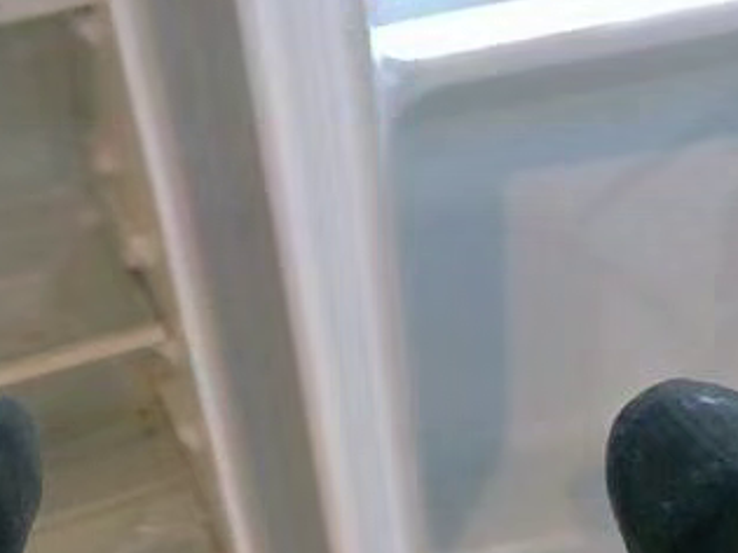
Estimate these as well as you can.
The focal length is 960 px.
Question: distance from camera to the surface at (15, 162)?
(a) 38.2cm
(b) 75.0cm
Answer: (b)

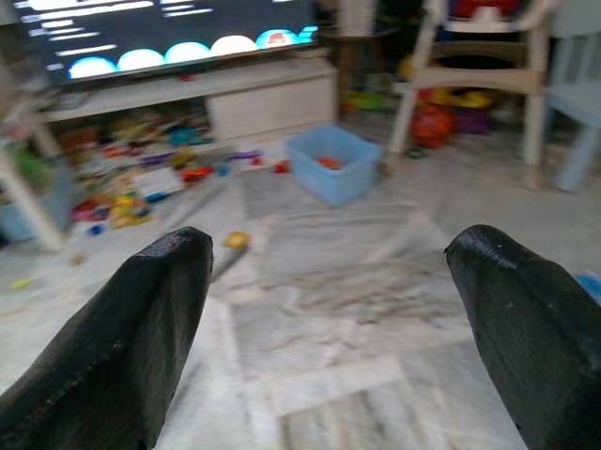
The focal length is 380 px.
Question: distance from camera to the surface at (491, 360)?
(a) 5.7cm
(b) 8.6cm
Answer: (b)

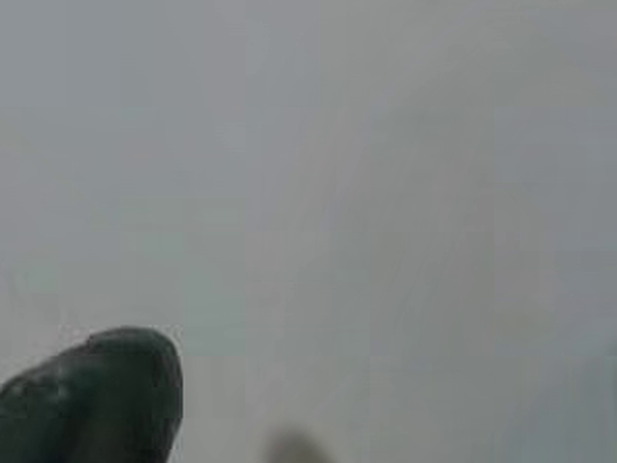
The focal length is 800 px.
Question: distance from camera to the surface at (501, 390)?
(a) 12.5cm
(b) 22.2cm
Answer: (a)

